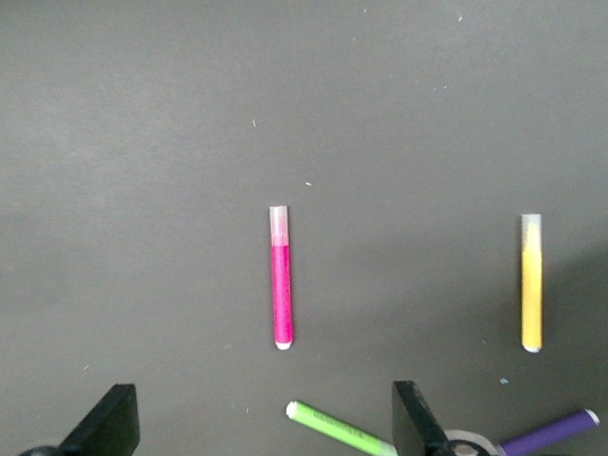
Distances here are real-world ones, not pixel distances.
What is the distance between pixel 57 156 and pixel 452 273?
37.9cm

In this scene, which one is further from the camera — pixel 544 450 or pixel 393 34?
pixel 544 450

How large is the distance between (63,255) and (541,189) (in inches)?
17.67

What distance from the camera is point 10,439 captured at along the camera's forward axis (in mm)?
411

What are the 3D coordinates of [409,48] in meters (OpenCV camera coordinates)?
(0.093, -0.159, 0.397)

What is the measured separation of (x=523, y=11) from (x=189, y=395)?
18.46 inches

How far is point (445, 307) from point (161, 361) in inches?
10.93

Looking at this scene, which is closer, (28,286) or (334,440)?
(28,286)

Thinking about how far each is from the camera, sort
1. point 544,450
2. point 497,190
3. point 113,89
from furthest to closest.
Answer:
point 544,450, point 497,190, point 113,89

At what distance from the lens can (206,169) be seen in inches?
15.64

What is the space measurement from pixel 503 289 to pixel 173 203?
1.056 feet

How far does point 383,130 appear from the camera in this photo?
40.2cm

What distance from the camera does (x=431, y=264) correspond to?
41.6 cm

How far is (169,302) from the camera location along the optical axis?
40.7 centimetres

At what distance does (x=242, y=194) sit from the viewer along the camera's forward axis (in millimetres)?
401

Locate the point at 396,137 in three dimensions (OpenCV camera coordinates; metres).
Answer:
(0.084, -0.082, 0.403)

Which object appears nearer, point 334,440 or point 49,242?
point 49,242

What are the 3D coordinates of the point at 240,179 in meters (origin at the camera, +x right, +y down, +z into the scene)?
(-0.058, -0.044, 0.400)

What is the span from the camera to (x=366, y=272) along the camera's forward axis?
41.4 centimetres

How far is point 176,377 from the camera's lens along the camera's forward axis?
41.4 centimetres

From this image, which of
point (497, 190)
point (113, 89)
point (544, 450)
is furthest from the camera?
point (544, 450)

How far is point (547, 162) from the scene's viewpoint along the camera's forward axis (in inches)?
16.26

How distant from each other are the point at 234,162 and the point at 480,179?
22.7cm
